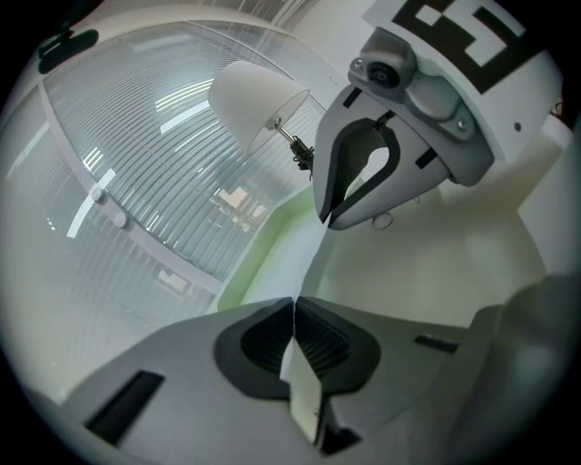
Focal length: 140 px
### Please compute the straight-line distance between the sheet located at (289, 257) and the spot at pixel (383, 226).
0.149 m

### Please compute the straight-line distance between the spot at pixel (339, 302) and the spot at pixel (299, 179).
0.429 m

### Please compute the straight-line distance between the spot at pixel (392, 288) and the spot at pixel (396, 242).
0.047 m

### Please compute the straight-line distance between the spot at pixel (367, 224) and the spot at pixel (369, 289).
0.080 m

